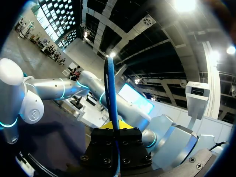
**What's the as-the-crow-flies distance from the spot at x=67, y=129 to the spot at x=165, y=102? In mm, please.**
roughly 8653 millimetres

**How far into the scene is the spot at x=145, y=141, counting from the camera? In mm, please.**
roughly 357 millimetres

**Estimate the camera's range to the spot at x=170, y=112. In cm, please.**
roughly 215.4 centimetres

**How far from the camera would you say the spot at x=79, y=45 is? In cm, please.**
roughly 694.5 centimetres

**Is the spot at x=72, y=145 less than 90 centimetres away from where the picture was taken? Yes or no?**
yes

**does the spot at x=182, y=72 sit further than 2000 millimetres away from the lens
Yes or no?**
yes

